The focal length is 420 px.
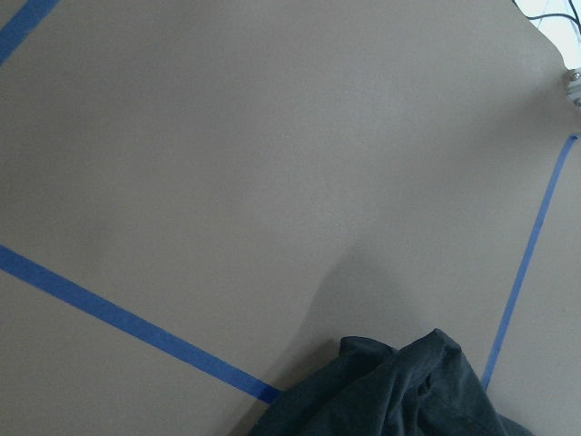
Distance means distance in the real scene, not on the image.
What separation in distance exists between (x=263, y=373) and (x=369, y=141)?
17.4cm

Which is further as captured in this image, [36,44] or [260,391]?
[260,391]

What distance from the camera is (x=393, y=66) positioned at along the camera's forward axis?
1.057 feet

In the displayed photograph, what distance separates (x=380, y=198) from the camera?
0.305m

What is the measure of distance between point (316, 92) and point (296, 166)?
0.056 metres

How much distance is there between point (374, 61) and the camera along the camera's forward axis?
0.314 metres

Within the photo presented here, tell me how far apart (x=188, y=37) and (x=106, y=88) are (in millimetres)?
58

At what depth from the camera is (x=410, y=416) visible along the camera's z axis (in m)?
0.265

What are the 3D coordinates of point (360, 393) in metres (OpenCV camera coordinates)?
(0.041, 0.101, 0.245)

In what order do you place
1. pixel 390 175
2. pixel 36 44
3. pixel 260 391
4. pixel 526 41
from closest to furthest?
1. pixel 36 44
2. pixel 260 391
3. pixel 390 175
4. pixel 526 41

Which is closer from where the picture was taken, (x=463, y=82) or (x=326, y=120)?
(x=326, y=120)

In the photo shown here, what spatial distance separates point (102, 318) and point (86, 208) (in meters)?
0.058

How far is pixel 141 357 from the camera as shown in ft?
0.746

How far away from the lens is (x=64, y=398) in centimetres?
21.1

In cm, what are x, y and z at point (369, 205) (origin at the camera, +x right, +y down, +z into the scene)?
(5.5, -1.1, 29.9)

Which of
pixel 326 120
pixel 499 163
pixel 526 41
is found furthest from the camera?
pixel 526 41

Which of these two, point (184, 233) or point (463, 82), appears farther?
point (463, 82)

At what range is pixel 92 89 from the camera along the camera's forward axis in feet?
0.737

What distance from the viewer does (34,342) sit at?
206mm

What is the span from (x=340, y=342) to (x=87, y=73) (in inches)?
8.58

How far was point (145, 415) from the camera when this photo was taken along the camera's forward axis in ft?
0.743

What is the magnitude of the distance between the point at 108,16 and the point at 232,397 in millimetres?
226

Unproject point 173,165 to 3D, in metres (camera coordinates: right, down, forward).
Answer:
(-0.067, -0.031, 0.242)
